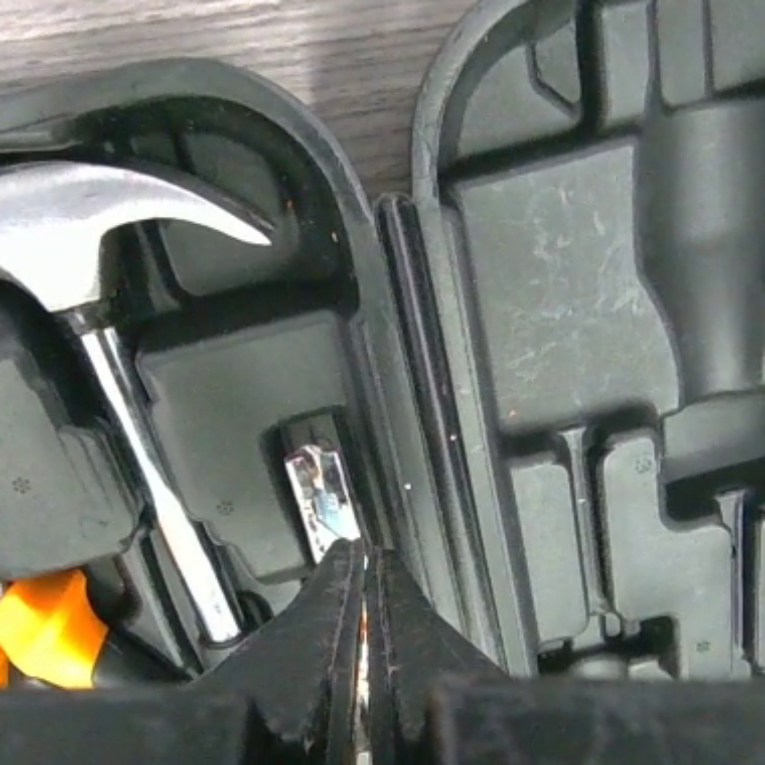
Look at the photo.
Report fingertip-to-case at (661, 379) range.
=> 7.6 centimetres
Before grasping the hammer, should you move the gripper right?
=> No
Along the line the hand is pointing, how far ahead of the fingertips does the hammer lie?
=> 3.3 centimetres
